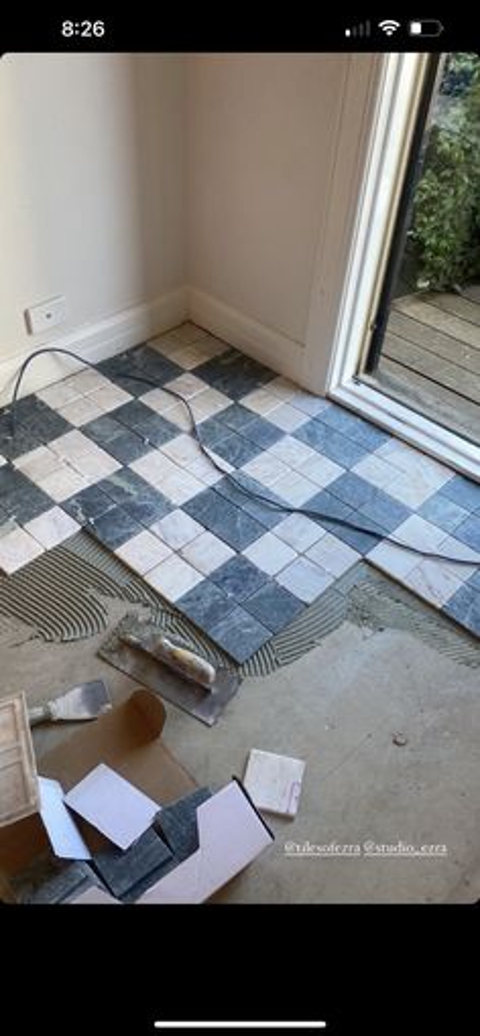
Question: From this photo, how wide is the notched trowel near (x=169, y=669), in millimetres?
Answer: 108 millimetres

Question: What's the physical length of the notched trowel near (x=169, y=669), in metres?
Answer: 0.278 metres

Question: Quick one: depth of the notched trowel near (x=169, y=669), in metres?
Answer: 2.296 metres

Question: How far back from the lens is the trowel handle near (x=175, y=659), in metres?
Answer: 2.276 metres

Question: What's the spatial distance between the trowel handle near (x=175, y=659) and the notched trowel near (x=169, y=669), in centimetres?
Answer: 3.4 centimetres

